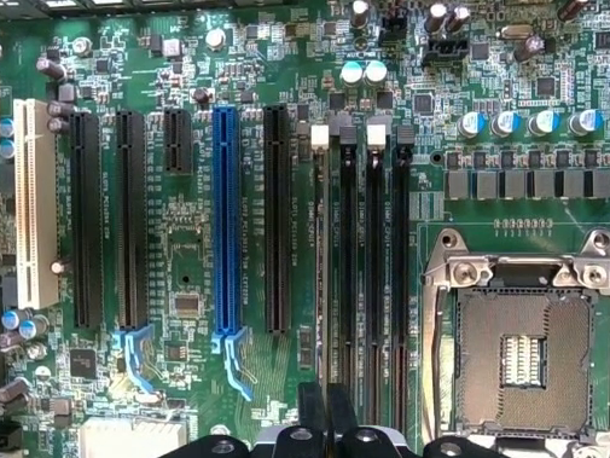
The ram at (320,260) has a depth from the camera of 191 millimetres.
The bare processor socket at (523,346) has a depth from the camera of 190 millimetres.
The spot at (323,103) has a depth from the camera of 192 millimetres.
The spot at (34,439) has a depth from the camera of 209 millimetres.
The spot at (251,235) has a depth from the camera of 197 millimetres.
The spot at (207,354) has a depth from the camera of 201 millimetres.
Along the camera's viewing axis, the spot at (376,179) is 188 millimetres out.
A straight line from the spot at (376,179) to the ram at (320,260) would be 39 millimetres long.
